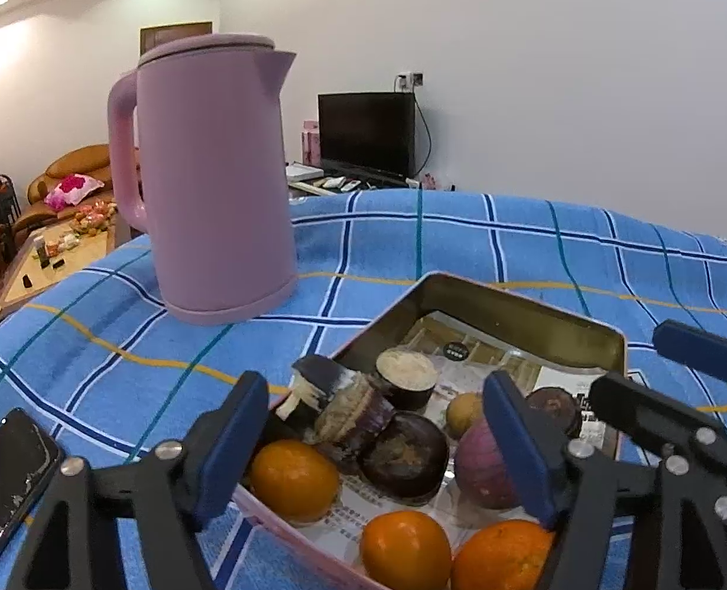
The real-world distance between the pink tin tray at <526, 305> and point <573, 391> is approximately 68 millimetres.
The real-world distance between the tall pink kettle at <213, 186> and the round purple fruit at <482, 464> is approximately 244 millimetres.
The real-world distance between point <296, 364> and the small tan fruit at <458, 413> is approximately 91 millimetres.
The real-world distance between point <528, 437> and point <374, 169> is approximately 1965 millimetres.
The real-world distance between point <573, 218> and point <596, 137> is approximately 1106 millimetres.
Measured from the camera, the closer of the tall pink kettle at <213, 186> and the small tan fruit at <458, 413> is the small tan fruit.
